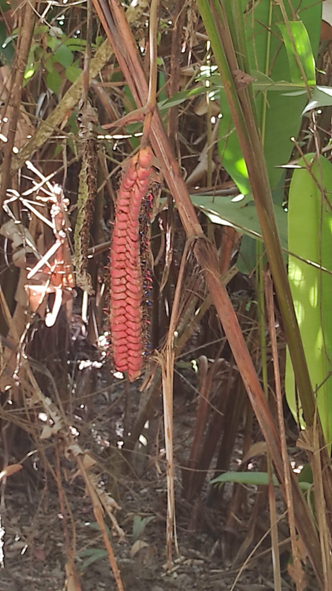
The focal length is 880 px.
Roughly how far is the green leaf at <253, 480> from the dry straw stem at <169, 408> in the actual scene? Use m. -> 0.49 m
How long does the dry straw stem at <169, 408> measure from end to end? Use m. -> 0.43 m
